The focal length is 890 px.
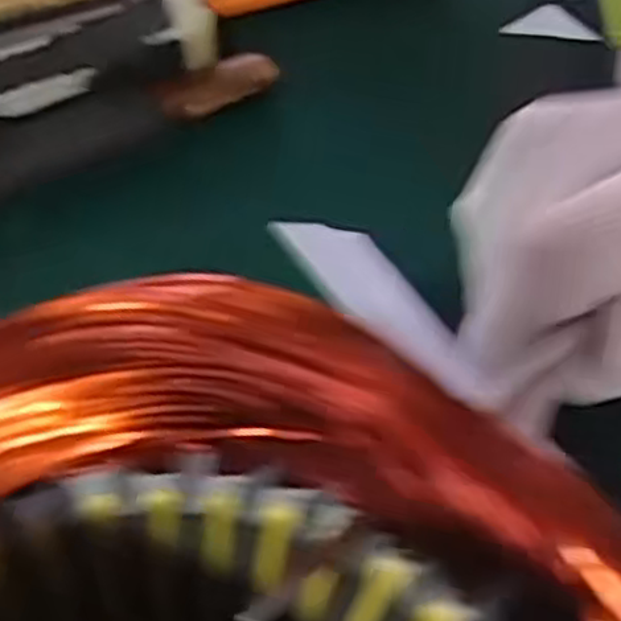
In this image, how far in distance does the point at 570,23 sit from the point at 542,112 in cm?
18.0

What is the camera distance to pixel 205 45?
0.35 m

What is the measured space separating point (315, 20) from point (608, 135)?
0.674ft

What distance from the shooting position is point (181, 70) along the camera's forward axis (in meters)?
0.35

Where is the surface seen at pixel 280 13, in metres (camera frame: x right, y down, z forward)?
(-0.013, -0.128, 0.379)

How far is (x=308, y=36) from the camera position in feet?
1.23

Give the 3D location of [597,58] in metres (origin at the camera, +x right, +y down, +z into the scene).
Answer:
(0.125, -0.109, 0.385)

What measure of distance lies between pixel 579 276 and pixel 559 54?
0.24m

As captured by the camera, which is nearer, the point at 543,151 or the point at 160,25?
the point at 543,151

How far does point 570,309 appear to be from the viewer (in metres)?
0.18

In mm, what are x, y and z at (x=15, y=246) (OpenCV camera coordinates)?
(-111, -24, 332)

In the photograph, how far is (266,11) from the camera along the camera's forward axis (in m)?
0.38

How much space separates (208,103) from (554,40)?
0.16 meters

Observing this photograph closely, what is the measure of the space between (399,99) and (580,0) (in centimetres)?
10.3

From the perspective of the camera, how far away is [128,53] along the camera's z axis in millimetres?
342

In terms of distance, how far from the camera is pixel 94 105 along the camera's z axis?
1.109 ft

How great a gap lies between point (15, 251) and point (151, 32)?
0.329 feet

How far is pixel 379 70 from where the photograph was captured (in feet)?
1.22

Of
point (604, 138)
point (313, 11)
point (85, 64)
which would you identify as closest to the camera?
point (604, 138)

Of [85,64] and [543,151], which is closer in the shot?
[543,151]

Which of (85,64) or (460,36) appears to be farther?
(460,36)

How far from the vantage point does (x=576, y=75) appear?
0.38 meters

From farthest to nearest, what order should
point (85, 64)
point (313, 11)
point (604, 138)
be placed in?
point (313, 11)
point (85, 64)
point (604, 138)
